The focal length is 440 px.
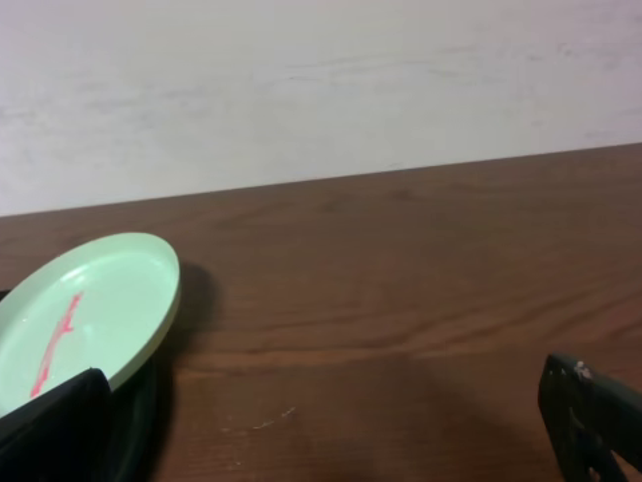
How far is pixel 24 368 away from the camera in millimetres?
333

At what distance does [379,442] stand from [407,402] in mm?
35

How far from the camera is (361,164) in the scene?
616mm

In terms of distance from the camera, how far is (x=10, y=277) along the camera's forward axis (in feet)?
1.576

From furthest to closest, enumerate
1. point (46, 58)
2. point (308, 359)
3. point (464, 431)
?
1. point (46, 58)
2. point (308, 359)
3. point (464, 431)

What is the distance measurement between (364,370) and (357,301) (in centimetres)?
7.8

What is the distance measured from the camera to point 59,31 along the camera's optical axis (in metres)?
0.517

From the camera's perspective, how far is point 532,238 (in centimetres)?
44.0

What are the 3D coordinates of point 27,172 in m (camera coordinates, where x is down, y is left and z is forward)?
(-0.098, 0.416, 0.602)

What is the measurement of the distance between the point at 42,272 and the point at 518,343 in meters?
0.414

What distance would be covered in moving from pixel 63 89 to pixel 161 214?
201 millimetres

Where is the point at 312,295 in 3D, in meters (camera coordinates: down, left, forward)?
(0.050, 0.008, 0.400)

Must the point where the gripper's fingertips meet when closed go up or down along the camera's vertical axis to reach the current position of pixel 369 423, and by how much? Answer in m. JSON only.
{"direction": "down", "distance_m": 0.083}

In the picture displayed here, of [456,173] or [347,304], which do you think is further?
[456,173]

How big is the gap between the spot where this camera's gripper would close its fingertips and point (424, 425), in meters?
0.208

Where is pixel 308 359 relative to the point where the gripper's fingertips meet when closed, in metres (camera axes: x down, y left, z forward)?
(0.056, 0.008, 0.237)

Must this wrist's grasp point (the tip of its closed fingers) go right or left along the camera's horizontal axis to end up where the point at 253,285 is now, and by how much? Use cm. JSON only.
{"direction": "left", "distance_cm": 6.4}

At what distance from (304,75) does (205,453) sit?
0.449 metres

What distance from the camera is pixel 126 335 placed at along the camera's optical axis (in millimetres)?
331

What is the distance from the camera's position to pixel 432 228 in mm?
479

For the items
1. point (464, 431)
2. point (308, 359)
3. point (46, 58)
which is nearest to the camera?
point (464, 431)

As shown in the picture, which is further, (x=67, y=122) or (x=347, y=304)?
(x=67, y=122)

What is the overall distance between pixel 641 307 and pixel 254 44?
0.485 meters

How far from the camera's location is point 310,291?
405 mm

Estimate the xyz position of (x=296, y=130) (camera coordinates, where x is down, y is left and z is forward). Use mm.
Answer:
(-150, 34, 589)

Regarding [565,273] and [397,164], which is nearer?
[565,273]

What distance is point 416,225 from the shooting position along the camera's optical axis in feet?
1.594
